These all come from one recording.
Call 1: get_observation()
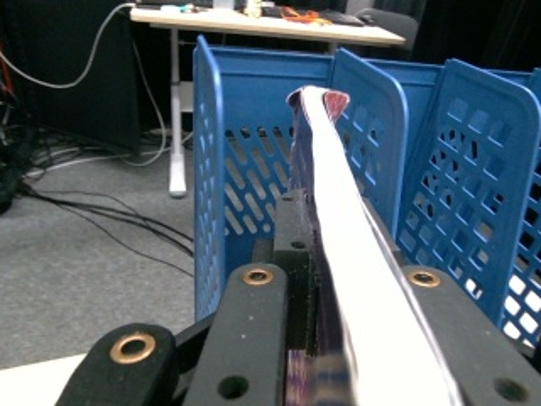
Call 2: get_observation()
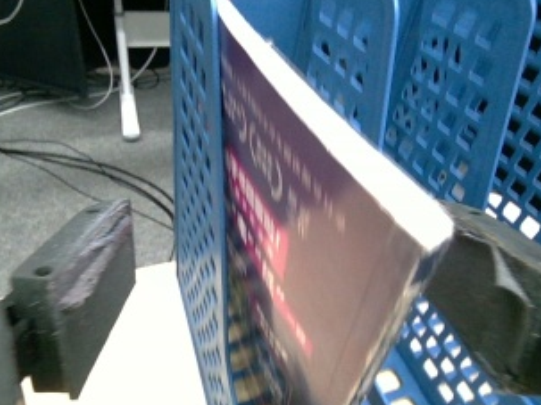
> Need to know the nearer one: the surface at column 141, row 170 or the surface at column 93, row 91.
The surface at column 141, row 170, by the look of it.
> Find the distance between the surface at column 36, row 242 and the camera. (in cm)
Approximately 111.9cm.
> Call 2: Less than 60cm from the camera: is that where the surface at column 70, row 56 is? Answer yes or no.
no
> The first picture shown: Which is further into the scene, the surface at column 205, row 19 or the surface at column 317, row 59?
The surface at column 205, row 19 is deeper.
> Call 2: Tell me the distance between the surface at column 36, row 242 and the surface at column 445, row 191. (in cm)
Best guess: 118.9cm.
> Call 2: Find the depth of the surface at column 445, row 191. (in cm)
27.1cm from the camera.
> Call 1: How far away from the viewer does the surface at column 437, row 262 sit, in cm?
Somewhere near 26.3cm.
